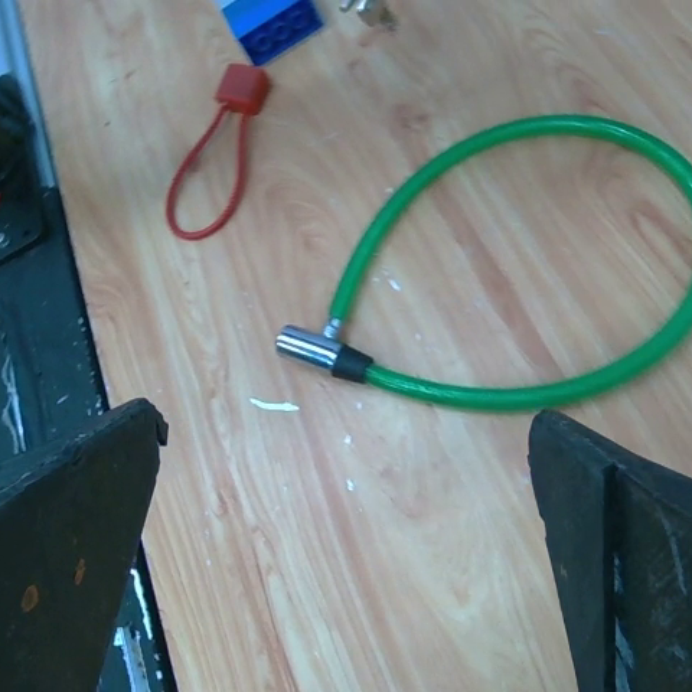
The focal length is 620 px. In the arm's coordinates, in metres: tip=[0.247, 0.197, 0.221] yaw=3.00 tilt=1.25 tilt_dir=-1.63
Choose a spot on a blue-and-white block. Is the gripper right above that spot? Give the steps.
Blue-and-white block: pixel (273, 28)
Where the gripper would land: (449, 507)
Gap right in the image ≈ -0.114 m
Gap up in the image ≈ 0.351 m
Image right, in the arm's axes = (cos(yaw), sin(yaw)) = (cos(3.00), sin(3.00)) = (-0.990, 0.141)
Image up, in the arm's axes = (-sin(yaw), cos(yaw)) = (-0.141, -0.990)
Move = gap right * image right + gap up * image up = -0.114 * (-0.990, 0.141) + 0.351 * (-0.141, -0.990) = (0.063, -0.364) m
Target = tip + move = (0.247, 0.197) + (0.063, -0.364) = (0.310, -0.167) m
Length of the move = sqrt(0.063^2 + (-0.364)^2) = 0.369 m
Lined up (within 0.02 m)? 0.369 >= 0.02, so no
